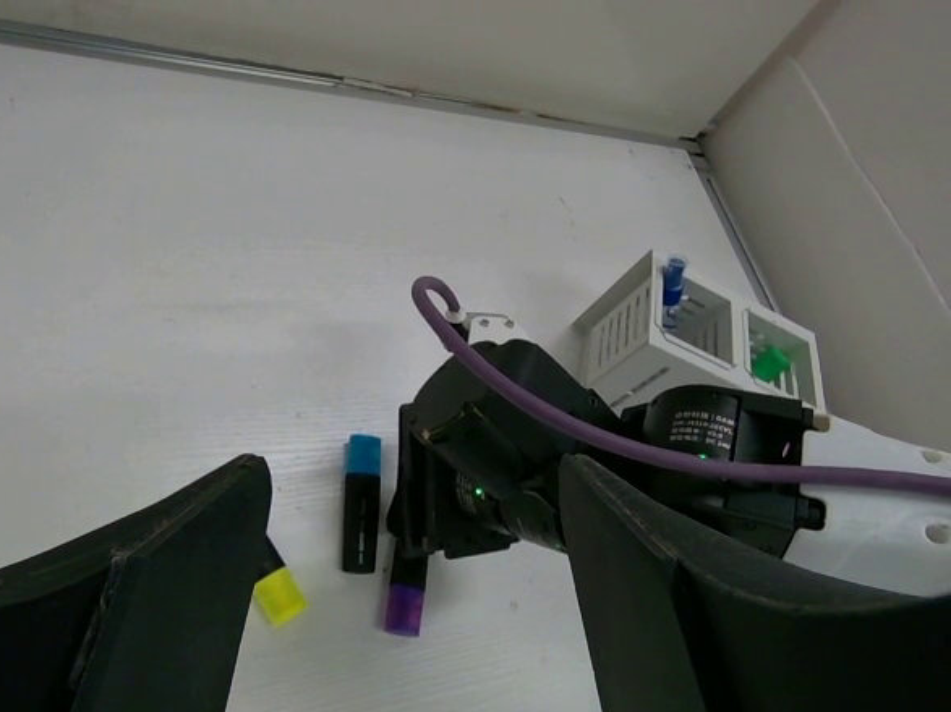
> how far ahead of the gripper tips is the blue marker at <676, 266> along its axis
13.2 inches
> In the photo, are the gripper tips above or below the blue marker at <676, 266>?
Below
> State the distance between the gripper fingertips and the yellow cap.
12.2 inches
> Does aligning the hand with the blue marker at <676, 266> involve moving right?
Yes
